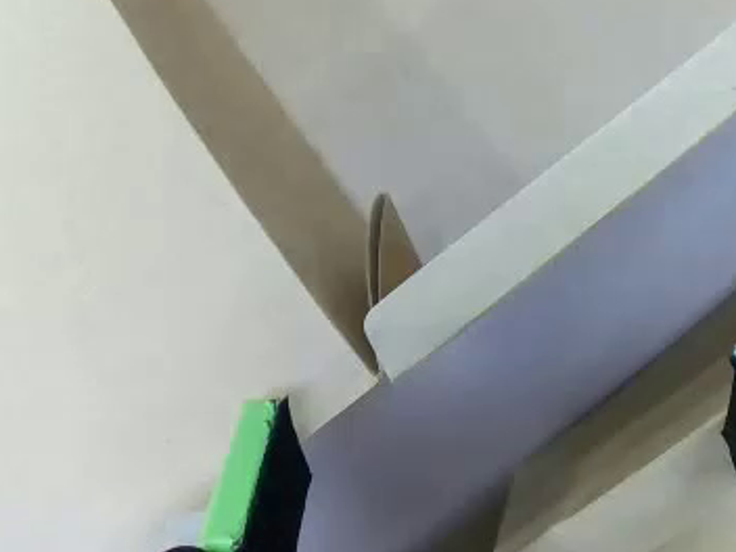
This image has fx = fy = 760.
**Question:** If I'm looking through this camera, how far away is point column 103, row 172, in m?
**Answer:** That's 0.17 metres.

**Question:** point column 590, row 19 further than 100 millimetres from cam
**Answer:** Yes.

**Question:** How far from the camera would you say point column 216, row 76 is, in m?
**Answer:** 0.22 metres, roughly.

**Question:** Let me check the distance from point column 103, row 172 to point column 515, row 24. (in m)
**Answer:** About 0.14 metres.

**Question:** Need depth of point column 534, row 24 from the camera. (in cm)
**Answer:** It's roughly 24 centimetres from the lens.

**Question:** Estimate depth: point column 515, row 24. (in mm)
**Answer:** Point column 515, row 24 sits about 237 millimetres away.

